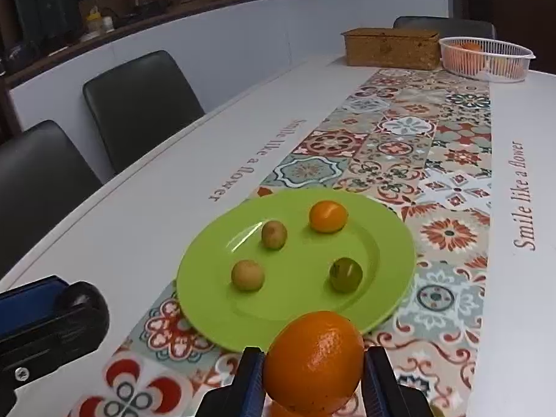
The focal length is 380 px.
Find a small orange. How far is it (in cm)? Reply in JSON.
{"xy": [326, 217], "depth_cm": 36.7}
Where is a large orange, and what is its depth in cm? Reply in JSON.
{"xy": [313, 365], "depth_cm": 10.4}
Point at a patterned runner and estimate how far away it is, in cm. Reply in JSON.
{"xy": [407, 142], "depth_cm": 53.7}
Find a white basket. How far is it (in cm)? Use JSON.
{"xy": [503, 62], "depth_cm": 75.3}
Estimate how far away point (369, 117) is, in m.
0.633
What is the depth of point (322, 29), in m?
1.761
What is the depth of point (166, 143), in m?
0.667
